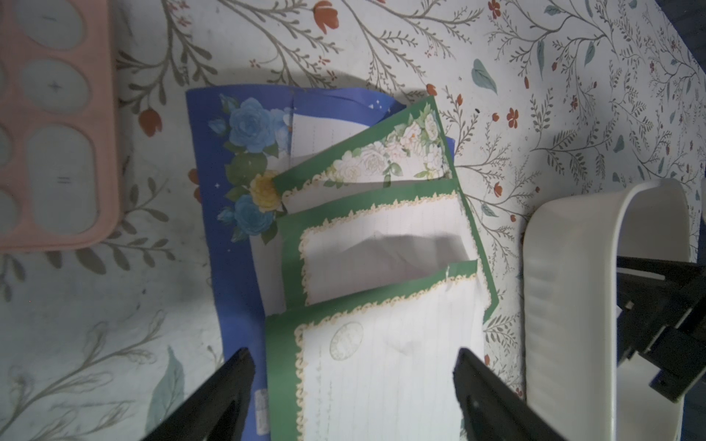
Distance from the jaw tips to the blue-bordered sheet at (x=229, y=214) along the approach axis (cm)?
About 4.1cm.

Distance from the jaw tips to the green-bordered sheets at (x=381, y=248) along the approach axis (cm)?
About 5.7cm.

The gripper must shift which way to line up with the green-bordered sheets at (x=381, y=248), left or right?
My answer: right.

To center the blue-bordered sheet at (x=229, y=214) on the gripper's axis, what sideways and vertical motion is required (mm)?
Move 57mm left and 39mm up.

